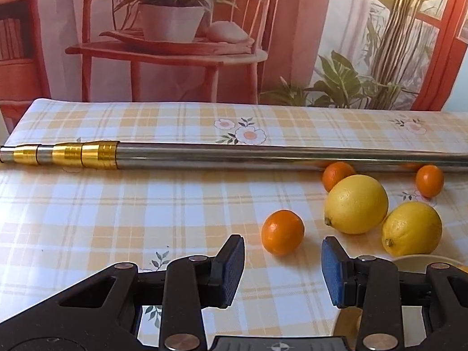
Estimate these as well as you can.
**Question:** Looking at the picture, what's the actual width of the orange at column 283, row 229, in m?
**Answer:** 0.035 m.

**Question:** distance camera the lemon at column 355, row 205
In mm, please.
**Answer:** 295 mm.

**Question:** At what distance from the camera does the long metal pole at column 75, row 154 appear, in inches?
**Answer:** 12.2 in.

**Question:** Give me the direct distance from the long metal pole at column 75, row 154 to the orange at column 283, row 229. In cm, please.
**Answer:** 23.1 cm.

